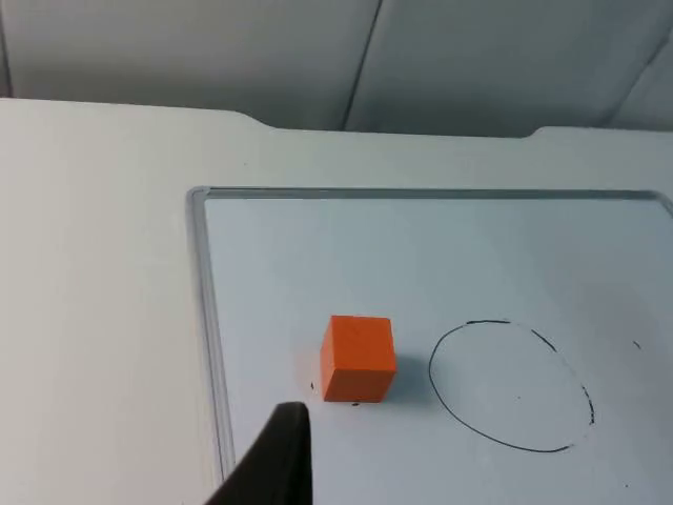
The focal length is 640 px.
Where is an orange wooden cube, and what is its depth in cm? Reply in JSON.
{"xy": [359, 367], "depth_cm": 46.9}
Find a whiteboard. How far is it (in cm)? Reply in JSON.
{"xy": [524, 300], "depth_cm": 62.8}
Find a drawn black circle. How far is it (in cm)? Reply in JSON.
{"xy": [485, 321], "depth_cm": 59.6}
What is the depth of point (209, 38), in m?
0.714
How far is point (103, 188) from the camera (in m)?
0.614
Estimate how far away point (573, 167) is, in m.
0.817
